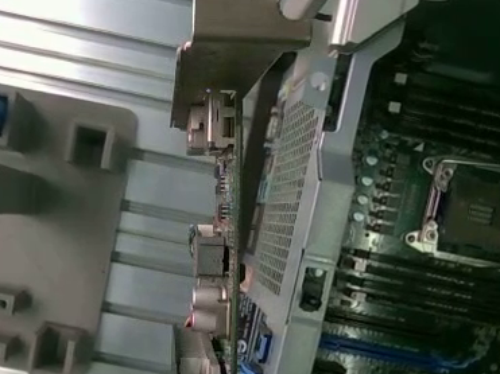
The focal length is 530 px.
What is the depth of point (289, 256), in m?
0.26
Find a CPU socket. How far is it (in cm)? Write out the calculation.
Position in the image: (481, 210)
Opposite edges: (467, 262), (488, 163)
Apparent size = sqrt((488 - 467)**2 + (262 - 163)**2) = 101 px
Physical size ~ 7.4 cm
Depth = focal length * physical size / apparent size = 530 * 7.4 / 101 = 38.8 cm
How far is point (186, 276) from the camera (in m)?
0.41
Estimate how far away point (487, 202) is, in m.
0.39
